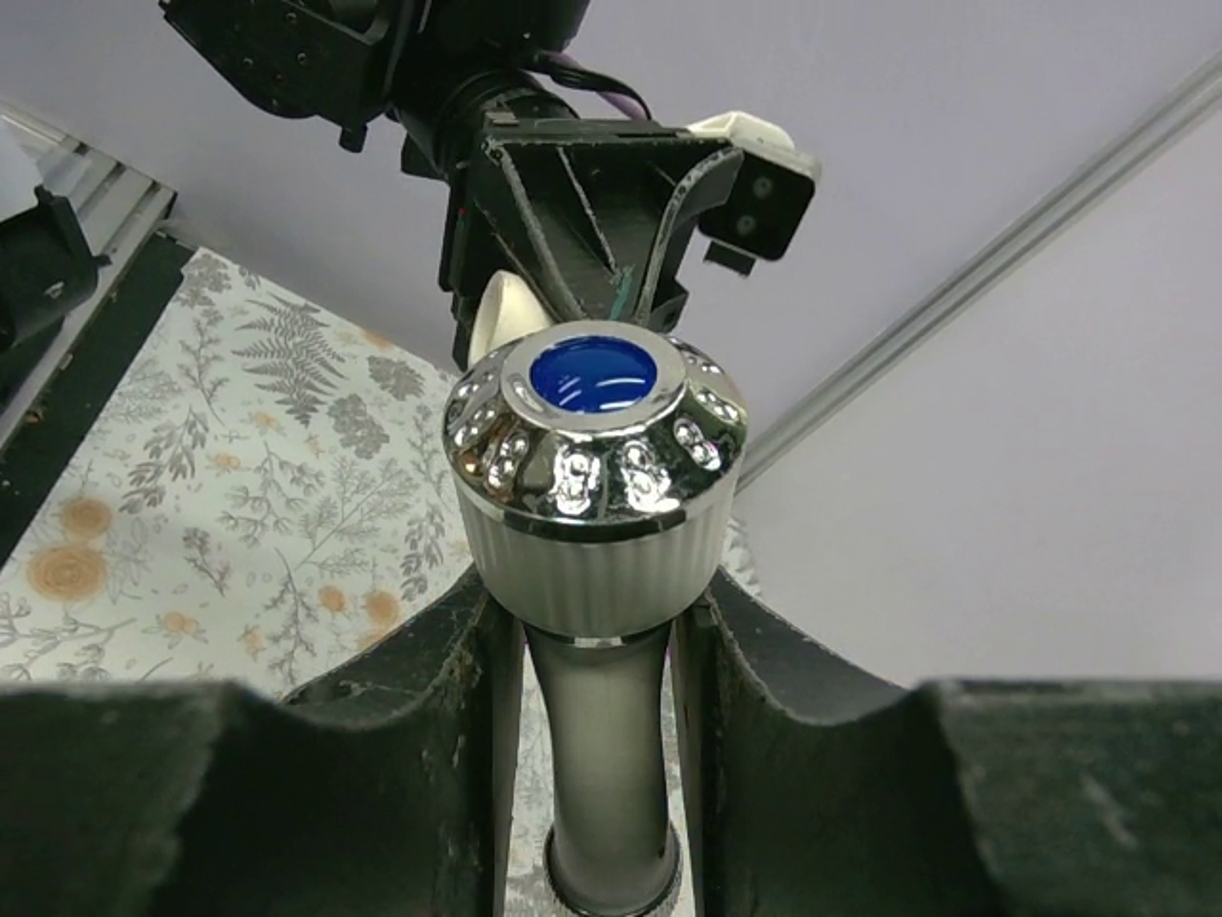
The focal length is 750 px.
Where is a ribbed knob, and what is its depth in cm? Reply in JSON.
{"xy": [596, 434], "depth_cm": 8.4}
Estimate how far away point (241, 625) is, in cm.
49.0
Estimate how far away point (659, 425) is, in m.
0.085
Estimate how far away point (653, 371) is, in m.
0.091
